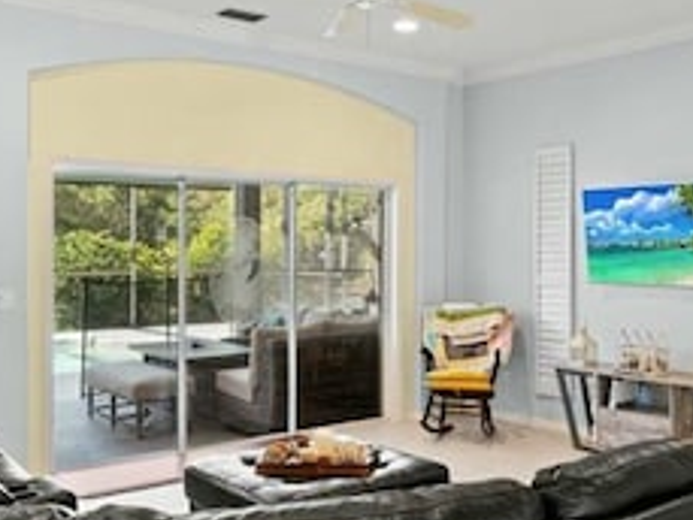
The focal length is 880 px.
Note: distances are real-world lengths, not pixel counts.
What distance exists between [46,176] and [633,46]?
4048 millimetres

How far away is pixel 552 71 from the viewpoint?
6818 millimetres

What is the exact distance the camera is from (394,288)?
7307 mm

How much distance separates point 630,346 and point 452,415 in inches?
65.6

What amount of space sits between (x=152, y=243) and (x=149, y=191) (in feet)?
1.13

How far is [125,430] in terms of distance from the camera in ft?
20.1

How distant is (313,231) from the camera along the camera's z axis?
6931 mm

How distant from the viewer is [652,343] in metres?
6.08

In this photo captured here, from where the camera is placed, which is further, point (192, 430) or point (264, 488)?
point (192, 430)

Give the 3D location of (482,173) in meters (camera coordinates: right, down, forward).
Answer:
(1.20, -0.75, 7.49)

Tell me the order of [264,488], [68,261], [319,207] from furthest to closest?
[319,207] → [68,261] → [264,488]

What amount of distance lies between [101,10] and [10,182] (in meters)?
1.20

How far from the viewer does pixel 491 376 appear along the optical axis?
6606 mm

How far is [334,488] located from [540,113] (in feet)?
13.6

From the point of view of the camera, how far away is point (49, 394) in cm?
572

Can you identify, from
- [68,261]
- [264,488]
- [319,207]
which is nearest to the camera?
[264,488]

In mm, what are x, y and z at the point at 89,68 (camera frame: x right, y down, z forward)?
(-1556, -1202, 5739)

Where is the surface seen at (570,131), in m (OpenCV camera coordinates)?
(1.76, -1.00, 6.67)

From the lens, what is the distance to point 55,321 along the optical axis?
18.8 ft

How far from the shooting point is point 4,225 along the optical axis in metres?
5.43

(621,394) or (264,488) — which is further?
(621,394)

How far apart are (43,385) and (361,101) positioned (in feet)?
10.1
